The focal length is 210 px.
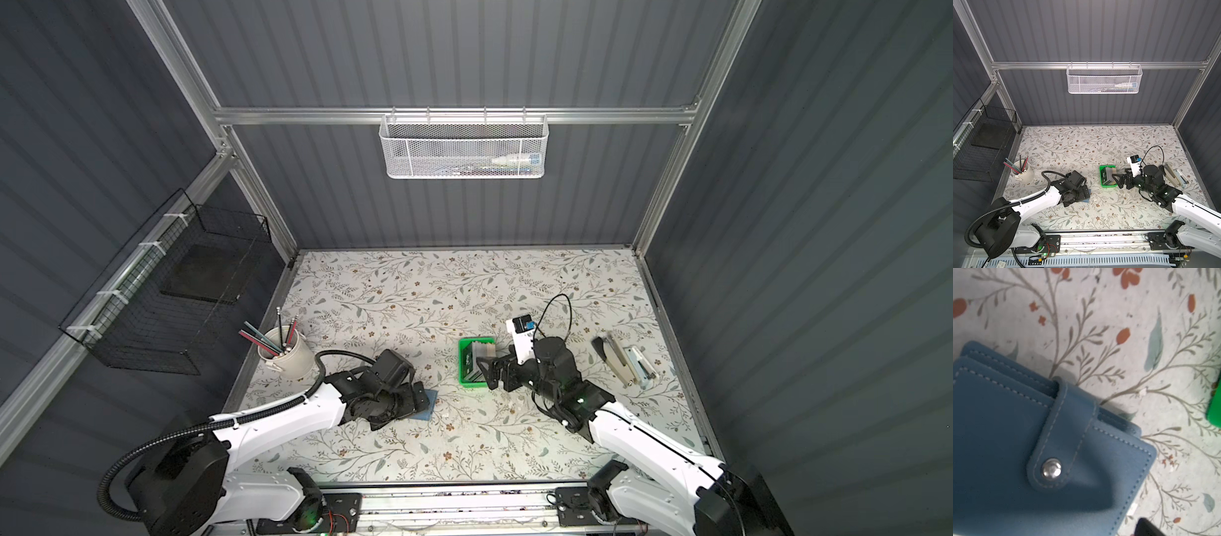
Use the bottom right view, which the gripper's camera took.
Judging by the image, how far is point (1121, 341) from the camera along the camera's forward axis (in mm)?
122

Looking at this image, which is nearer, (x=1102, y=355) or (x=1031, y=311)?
(x=1031, y=311)

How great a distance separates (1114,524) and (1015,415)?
78 mm

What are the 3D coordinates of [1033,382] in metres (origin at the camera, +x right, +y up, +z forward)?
(-0.025, 0.008, 0.092)

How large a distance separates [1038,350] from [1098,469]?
60mm

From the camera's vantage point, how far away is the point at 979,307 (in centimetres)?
7.9

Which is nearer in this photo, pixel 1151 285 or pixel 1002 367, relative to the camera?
pixel 1002 367

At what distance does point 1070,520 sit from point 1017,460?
42 millimetres

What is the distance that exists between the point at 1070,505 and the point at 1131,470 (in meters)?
0.035

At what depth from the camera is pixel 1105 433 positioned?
0.326 ft

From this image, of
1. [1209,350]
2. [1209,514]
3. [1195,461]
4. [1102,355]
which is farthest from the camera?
[1209,514]

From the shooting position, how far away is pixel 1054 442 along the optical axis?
87 mm

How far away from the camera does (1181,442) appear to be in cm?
16.6

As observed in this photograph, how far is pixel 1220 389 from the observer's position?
0.166 meters

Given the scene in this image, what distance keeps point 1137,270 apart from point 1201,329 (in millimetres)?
58

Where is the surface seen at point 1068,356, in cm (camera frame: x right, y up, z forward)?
(-1.0, 2.1, 10.6)

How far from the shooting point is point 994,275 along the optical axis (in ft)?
0.264

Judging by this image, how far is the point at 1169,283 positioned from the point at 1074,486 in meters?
0.113

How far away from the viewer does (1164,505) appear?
17.4 cm

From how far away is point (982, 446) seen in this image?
76 mm

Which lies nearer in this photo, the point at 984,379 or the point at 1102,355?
the point at 984,379

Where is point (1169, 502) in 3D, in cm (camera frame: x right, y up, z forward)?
(5.9, -7.3, 17.6)

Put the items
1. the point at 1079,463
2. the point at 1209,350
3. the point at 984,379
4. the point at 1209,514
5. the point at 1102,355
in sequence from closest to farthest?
the point at 984,379 < the point at 1079,463 < the point at 1102,355 < the point at 1209,350 < the point at 1209,514
